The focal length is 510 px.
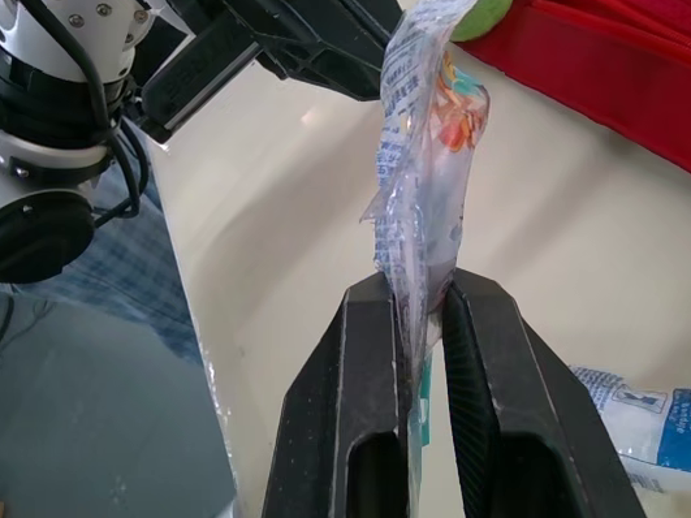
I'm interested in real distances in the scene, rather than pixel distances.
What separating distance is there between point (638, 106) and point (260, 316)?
22.4 cm

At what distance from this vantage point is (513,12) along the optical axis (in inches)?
10.15

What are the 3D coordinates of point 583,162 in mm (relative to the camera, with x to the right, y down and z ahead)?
(101, -41, 211)

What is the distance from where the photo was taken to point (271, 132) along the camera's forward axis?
38.5cm

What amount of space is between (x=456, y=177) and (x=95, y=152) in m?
0.248

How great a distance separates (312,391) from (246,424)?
23.7cm

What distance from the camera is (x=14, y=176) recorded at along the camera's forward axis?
0.260m

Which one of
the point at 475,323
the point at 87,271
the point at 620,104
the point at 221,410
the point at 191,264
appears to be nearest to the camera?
the point at 475,323

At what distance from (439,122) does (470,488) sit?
55mm

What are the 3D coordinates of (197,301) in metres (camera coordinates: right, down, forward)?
(-0.105, 0.030, 0.367)

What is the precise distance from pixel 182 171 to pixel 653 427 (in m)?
0.408

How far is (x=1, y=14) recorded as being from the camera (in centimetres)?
21.3

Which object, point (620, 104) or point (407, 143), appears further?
point (620, 104)

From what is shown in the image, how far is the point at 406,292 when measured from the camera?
77 mm

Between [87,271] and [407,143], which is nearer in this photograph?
[407,143]

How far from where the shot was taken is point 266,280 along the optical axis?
0.322m

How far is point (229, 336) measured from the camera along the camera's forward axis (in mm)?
323

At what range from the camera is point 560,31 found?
0.764 ft

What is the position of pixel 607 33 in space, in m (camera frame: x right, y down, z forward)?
(0.112, -0.097, 0.211)

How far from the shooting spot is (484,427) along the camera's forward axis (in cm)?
6.0

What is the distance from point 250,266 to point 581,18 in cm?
23.3

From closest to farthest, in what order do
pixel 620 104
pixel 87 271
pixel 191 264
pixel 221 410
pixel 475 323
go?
pixel 475 323 → pixel 620 104 → pixel 221 410 → pixel 191 264 → pixel 87 271
